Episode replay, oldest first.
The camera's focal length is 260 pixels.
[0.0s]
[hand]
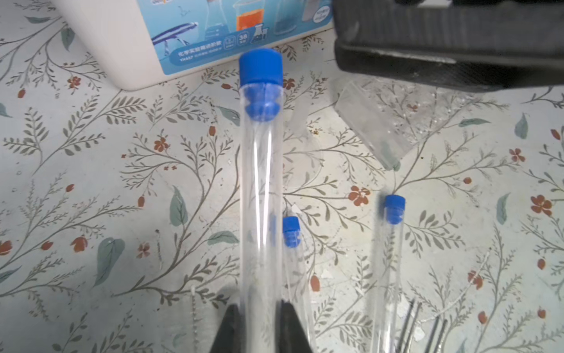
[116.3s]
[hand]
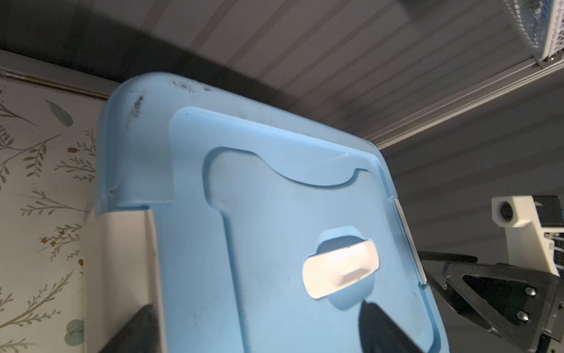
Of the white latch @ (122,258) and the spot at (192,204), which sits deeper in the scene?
spot at (192,204)
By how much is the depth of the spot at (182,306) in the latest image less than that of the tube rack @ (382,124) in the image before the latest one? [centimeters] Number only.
15.6
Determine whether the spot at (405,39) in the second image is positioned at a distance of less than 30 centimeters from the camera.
Nope.
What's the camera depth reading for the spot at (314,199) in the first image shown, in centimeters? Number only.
23.1
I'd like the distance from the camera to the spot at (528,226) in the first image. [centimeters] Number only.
24.7
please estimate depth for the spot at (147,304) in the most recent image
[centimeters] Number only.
9.1
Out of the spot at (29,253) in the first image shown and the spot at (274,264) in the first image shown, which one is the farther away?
spot at (29,253) in the first image shown
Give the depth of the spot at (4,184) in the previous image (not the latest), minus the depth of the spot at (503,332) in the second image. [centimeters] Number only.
-6.3
